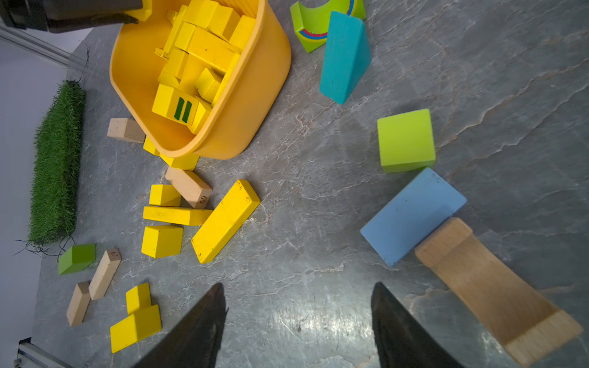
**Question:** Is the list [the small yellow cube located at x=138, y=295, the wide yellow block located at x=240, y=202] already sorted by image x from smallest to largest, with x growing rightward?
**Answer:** Yes

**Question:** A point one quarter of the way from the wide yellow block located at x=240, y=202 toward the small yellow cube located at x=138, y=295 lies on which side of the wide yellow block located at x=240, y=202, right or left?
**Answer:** Left

